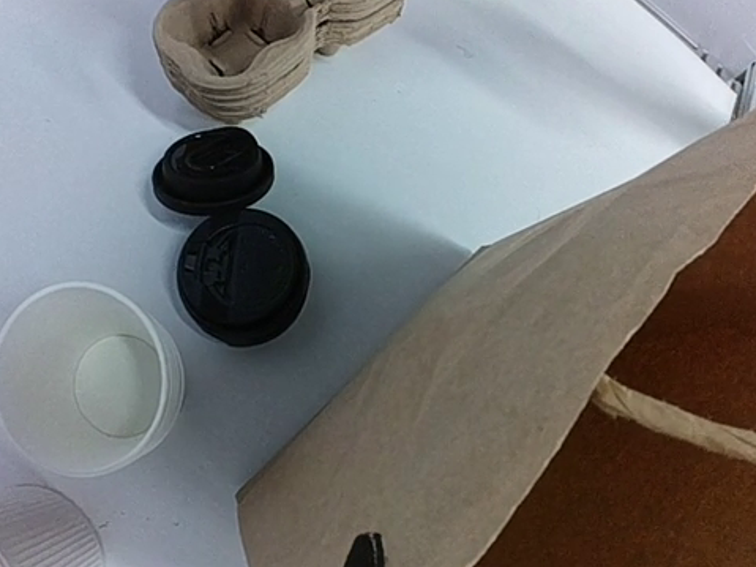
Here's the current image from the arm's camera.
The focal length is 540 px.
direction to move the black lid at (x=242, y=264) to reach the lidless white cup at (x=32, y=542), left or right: left
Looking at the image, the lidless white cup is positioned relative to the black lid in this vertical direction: down.
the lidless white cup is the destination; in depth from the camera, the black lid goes closer
